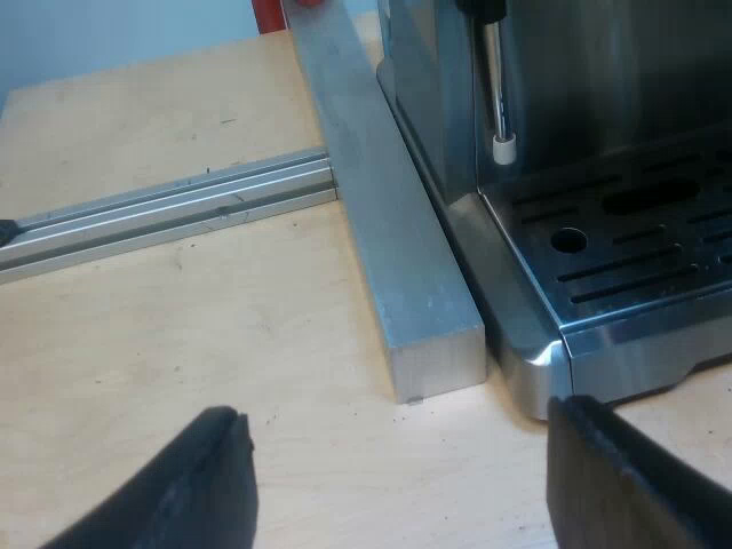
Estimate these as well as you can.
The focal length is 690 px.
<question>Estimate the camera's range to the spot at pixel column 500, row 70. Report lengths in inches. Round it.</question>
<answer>About 14 inches.</answer>
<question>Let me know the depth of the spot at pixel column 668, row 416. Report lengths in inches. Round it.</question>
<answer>About 14 inches.</answer>
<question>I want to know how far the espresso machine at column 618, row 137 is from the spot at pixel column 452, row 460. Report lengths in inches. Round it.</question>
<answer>About 8 inches.</answer>
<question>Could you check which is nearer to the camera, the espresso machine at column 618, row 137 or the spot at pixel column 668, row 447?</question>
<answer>The spot at pixel column 668, row 447.</answer>
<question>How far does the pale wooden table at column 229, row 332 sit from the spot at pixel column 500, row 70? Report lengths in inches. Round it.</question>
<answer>About 9 inches.</answer>
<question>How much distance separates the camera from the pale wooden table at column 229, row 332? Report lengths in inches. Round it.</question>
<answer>About 17 inches.</answer>
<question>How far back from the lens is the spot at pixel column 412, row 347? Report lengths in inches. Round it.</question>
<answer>About 14 inches.</answer>
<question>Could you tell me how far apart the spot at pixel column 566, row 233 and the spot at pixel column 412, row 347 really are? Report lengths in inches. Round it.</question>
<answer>About 4 inches.</answer>
